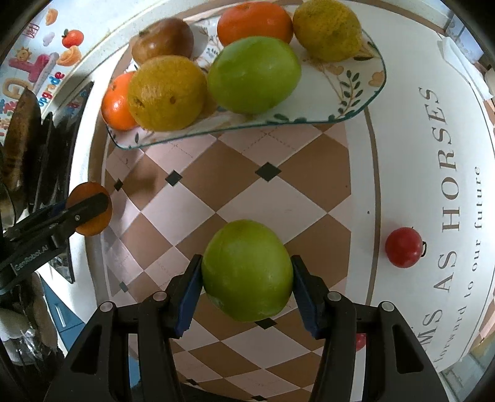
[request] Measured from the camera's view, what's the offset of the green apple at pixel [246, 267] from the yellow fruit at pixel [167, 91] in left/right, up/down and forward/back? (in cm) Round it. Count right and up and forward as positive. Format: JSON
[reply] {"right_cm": 5, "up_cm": -10, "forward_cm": -1}
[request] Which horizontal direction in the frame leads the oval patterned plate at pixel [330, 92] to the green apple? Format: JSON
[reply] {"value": "left"}
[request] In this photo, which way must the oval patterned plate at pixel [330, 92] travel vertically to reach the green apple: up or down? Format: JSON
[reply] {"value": "down"}
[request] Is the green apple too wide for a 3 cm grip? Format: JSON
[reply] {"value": true}
